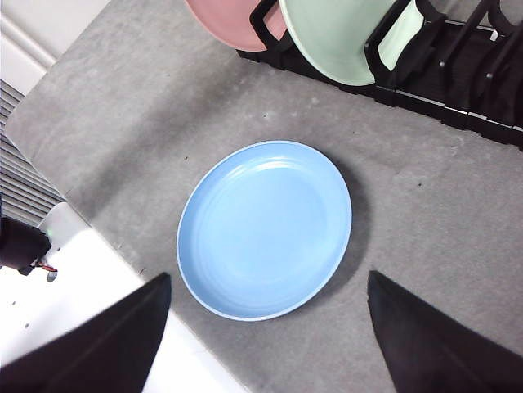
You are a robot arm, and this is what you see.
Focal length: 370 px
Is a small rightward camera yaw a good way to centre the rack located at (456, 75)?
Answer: yes
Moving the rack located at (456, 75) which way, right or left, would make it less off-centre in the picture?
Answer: left
